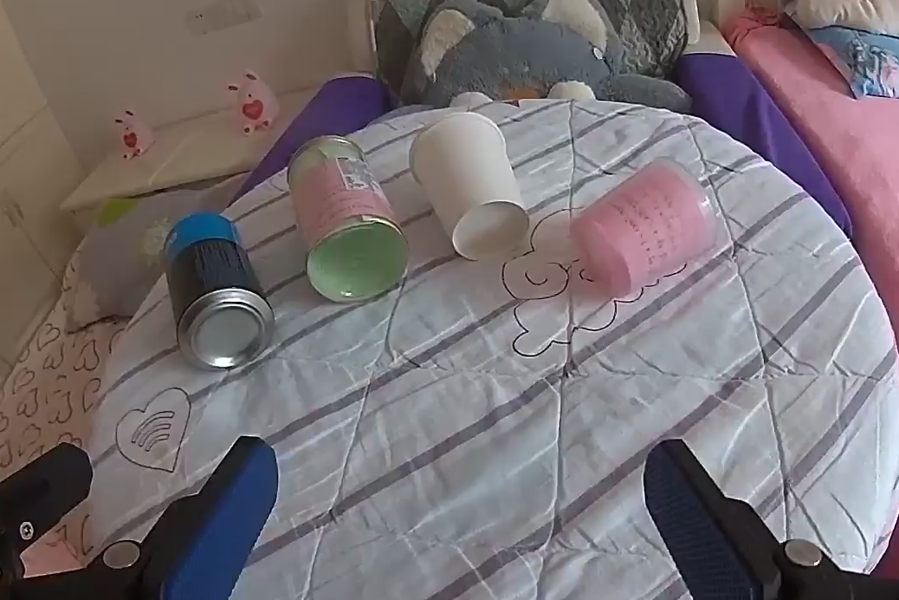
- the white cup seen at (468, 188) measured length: 4.3 in.
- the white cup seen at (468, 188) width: 2.4 in.
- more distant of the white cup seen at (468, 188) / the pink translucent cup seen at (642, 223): The white cup.
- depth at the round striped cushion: 10.8 in.
